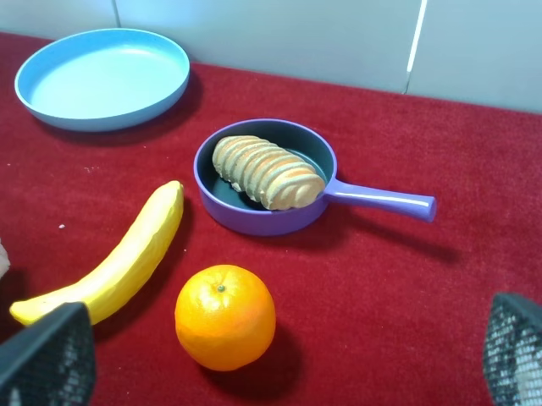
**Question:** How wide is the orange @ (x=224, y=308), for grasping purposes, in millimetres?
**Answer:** 74 mm

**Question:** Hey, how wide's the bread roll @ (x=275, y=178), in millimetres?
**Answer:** 58 mm

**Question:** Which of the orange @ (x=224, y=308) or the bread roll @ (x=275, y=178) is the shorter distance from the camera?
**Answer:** the orange

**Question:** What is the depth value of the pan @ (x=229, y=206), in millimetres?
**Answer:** 476 mm

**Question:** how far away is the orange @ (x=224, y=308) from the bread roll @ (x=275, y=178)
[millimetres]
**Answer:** 146 mm

